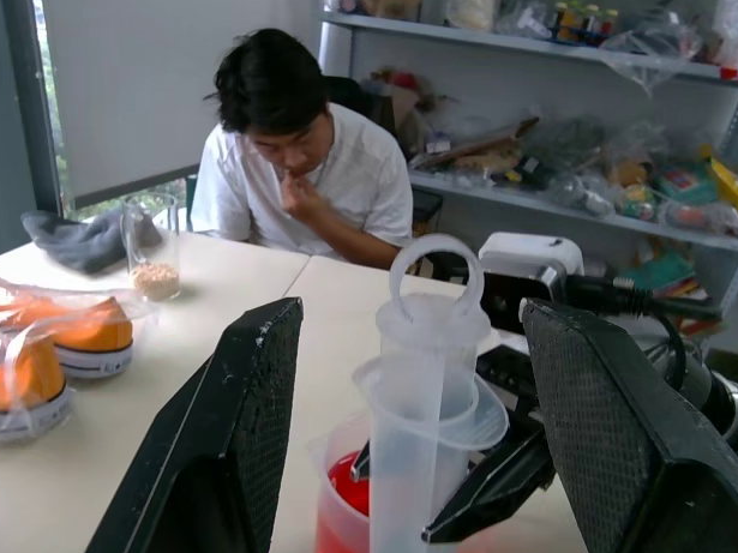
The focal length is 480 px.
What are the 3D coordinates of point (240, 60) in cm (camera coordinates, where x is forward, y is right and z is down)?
(84.6, -23.1, -39.0)

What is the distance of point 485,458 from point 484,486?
0.013 meters

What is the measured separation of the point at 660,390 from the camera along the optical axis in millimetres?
65

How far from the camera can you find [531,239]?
22.6cm

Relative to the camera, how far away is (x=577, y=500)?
76 millimetres

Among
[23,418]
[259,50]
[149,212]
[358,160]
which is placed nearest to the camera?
[23,418]

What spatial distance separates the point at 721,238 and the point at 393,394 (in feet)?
5.578

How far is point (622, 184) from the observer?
1571 millimetres

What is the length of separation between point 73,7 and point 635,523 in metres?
1.192

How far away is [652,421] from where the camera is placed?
6.1 cm

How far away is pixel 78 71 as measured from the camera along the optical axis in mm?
946

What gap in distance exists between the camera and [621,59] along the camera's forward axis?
1.318 metres

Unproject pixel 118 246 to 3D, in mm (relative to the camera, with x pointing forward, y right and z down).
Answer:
(632, -338, -41)

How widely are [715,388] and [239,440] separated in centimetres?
35.7

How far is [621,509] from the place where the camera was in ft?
0.212

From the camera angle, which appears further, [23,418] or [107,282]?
[107,282]

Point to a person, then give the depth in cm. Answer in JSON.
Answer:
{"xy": [301, 169], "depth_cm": 93.8}

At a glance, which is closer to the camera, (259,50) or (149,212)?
(149,212)
